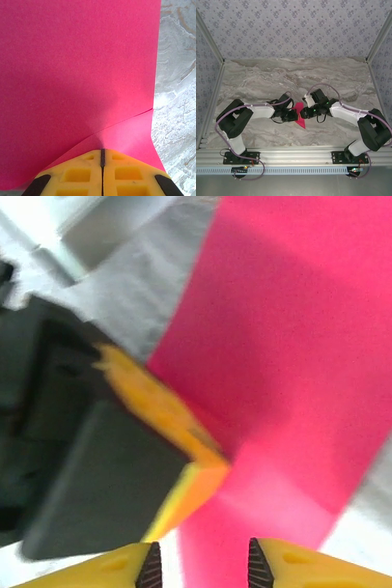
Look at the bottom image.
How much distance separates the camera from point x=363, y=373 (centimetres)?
Approximately 13.0 centimetres.
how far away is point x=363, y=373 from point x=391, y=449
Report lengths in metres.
roughly 0.025 metres
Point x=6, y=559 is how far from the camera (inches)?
I'd say 8.7 inches.
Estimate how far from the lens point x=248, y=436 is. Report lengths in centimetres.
Estimated at 15.0 centimetres.
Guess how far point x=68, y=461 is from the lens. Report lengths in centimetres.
Its depth is about 10.4 centimetres.
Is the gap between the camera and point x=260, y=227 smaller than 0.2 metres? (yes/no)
yes
